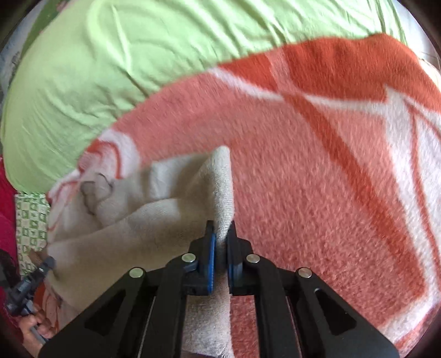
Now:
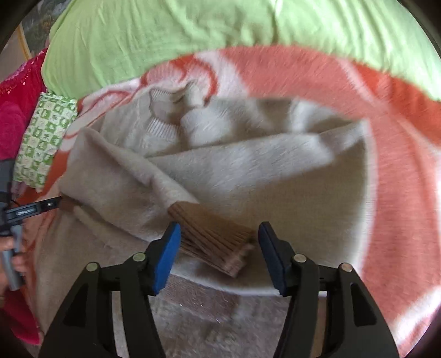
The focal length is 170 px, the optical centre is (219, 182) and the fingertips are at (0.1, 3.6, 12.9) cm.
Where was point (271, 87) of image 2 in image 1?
[158, 143]
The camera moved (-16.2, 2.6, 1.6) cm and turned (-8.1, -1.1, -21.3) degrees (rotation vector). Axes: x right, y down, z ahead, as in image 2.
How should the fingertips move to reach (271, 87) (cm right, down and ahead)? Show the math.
Match in image 1: (158, 143)
Lens distortion: too large to triangulate
Depth ≈ 25.7 cm
Right of the camera ≈ 9.3 cm
Down from the camera ≈ -16.9 cm
From the fingertips = (right, down, depth) - fingertips = (9.3, -16.9, 25.7) - (0.1, 3.6, 12.9) = (9.2, -20.5, 12.8) cm
Between the fingers? no
